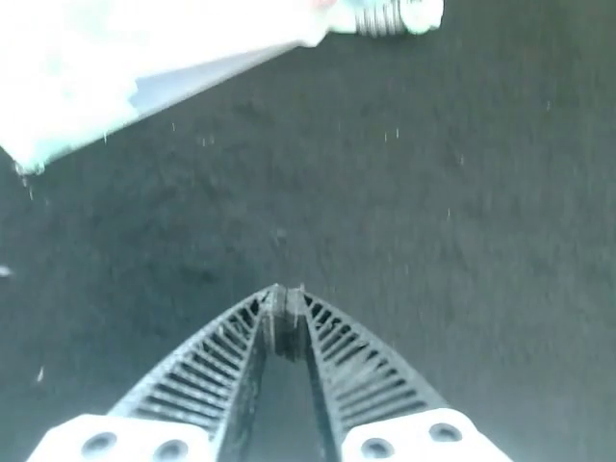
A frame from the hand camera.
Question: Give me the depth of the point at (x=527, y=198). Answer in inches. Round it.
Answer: Approximately 8 in

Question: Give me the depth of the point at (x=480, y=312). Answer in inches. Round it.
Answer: Approximately 7 in

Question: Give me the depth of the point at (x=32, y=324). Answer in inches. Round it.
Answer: Approximately 8 in

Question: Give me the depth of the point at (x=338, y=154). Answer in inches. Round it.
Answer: Approximately 9 in

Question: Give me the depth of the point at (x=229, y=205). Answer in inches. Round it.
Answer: Approximately 9 in

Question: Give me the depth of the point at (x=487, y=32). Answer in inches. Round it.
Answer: Approximately 10 in

